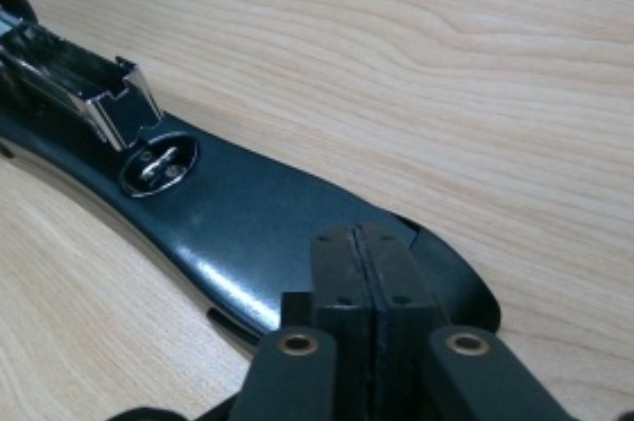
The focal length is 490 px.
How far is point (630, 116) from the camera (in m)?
0.15
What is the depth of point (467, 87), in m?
0.17
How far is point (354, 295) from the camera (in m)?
0.07
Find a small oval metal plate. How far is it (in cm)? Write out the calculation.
Position in the image: (161, 161)
Endpoints: (128, 191), (191, 139)
Size in pixels = sqrt((191 - 128)**2 + (191 - 139)**2) = 82 px
Actual size ~ 2.6 cm
Depth = focal length * actual size / size in pixels = 490 * 2.6 / 82 = 15.5 cm
